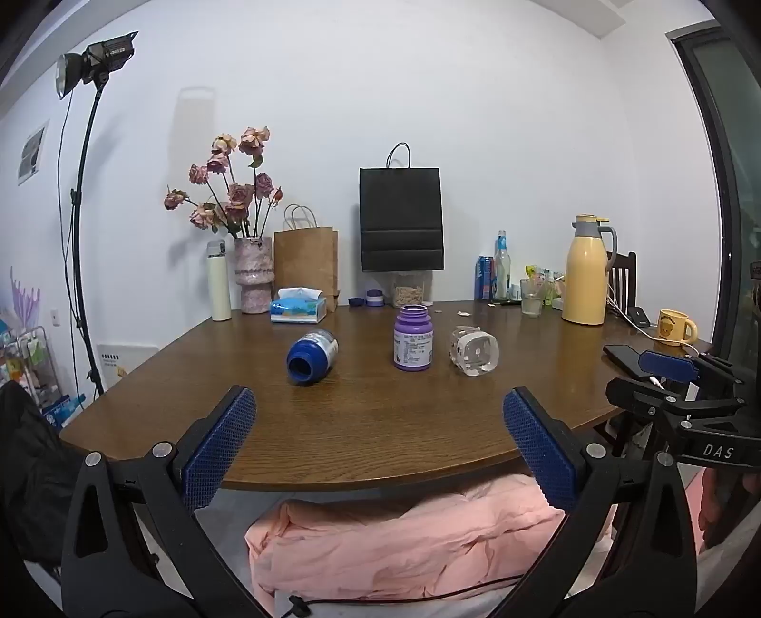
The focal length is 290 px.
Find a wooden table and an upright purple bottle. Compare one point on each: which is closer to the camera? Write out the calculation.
Wooden table: pixel (381, 428), depth ≈ 30.9 cm
Upright purple bottle: pixel (413, 339), depth ≈ 44.7 cm
Depths: 30.9 < 44.7
Closer: wooden table
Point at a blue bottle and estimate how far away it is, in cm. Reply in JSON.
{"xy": [312, 357], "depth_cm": 40.1}
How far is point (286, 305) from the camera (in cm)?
74.1
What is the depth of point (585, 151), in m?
1.021
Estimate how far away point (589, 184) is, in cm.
105.6
